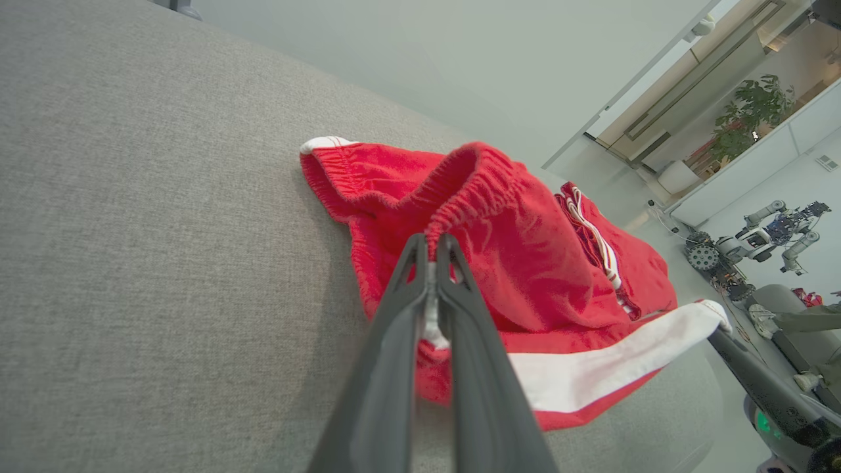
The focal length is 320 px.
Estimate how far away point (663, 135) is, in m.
3.263
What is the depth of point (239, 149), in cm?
20.0
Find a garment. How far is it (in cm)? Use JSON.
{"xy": [545, 262], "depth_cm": 17.3}
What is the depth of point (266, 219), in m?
0.179
